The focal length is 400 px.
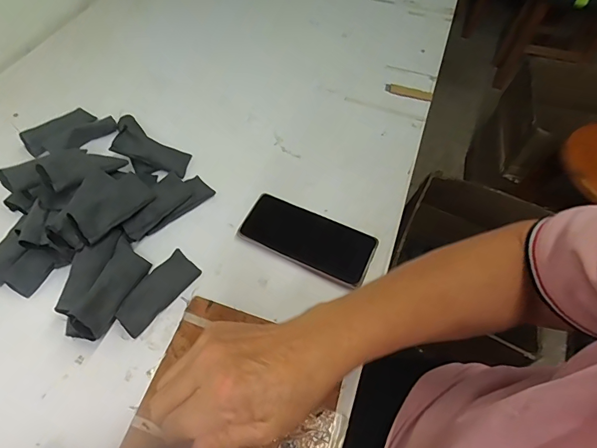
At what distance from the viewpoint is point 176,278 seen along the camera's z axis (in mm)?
444

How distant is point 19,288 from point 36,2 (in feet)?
1.917

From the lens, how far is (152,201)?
1.553 feet

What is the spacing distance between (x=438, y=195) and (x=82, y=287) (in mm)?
844

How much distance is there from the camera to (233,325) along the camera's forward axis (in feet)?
0.817

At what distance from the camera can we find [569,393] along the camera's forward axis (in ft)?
0.784

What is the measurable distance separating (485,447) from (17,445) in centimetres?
39.5

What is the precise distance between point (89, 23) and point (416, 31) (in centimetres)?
68.7

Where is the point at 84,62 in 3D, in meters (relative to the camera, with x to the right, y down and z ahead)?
(-0.468, -0.352, 0.825)

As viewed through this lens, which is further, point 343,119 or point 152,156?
point 343,119

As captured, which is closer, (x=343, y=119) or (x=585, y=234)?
(x=585, y=234)

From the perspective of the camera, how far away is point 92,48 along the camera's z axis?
2.731 feet

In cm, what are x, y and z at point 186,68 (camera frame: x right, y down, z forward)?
(-29.5, -40.7, 101.4)

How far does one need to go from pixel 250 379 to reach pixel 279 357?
2.4 centimetres

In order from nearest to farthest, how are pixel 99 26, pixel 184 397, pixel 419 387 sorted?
pixel 184 397 → pixel 419 387 → pixel 99 26

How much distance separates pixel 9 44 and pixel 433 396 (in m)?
0.857

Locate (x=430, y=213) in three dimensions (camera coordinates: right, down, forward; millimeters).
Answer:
(336, -28, 1067)

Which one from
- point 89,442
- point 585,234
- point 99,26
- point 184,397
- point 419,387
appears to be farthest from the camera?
point 99,26

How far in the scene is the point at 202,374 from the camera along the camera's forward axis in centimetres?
21.1

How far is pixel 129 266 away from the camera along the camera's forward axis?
0.425 meters

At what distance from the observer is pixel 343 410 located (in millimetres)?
388

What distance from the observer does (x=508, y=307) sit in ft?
1.044
